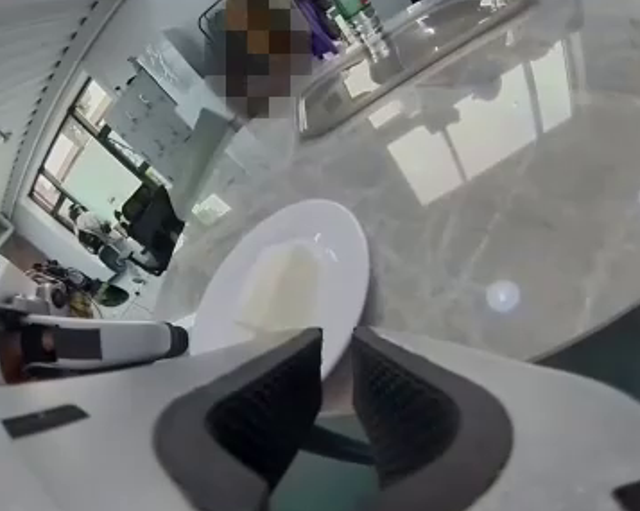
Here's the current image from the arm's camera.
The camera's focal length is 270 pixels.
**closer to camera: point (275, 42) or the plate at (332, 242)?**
The plate at (332, 242).

